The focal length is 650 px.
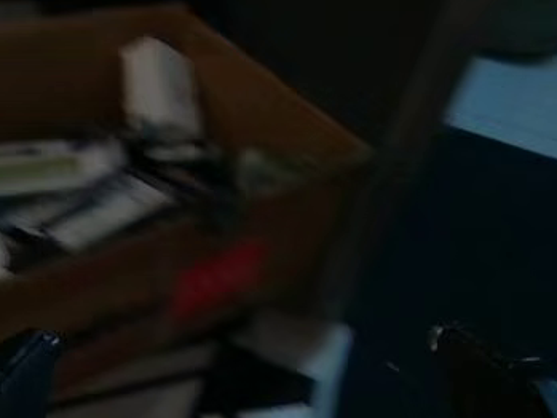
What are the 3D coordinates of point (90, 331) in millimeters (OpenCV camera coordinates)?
(-135, 87, 451)

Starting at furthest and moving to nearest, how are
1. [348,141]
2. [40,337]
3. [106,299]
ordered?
1. [348,141]
2. [106,299]
3. [40,337]

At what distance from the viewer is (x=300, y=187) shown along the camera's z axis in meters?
0.515

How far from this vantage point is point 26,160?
55.1cm

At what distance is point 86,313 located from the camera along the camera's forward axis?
1.425 ft

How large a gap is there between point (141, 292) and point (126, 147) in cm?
19.6

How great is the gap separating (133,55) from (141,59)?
11mm

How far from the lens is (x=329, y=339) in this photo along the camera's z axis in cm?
108.1

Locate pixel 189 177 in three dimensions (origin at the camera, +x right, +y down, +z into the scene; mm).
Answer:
(-87, -30, 633)

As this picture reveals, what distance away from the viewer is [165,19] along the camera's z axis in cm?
68.0

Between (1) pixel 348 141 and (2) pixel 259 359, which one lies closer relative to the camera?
(1) pixel 348 141

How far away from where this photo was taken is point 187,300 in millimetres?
517

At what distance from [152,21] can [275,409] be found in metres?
0.565

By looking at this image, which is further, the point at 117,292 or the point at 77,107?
the point at 77,107

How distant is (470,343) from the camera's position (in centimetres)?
10.1

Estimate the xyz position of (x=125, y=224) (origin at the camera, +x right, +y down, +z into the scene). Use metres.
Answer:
(-0.126, 0.012, 0.528)

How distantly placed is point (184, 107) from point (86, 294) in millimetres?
298

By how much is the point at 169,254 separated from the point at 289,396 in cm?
58.6

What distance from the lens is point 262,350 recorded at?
1030mm

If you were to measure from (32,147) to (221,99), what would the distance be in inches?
7.77

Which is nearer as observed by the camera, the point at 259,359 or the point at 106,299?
the point at 106,299

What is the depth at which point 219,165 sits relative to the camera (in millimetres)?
661

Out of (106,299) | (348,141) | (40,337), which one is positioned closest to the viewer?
(40,337)
